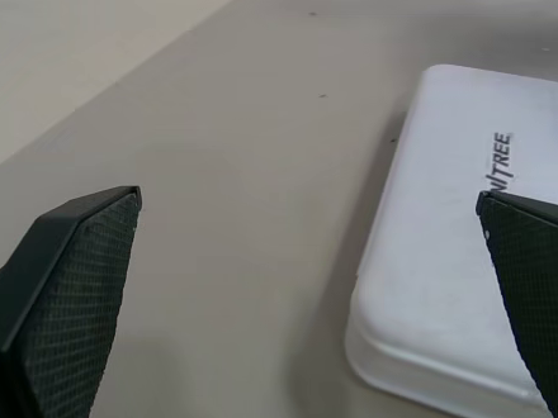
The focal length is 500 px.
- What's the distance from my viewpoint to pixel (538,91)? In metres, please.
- 0.25 metres
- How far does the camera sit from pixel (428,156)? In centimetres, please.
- 21 centimetres
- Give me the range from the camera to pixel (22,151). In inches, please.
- 11 inches
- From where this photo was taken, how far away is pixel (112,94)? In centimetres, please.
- 31 centimetres
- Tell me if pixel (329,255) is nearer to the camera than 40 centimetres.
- yes
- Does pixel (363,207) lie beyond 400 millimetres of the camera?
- no
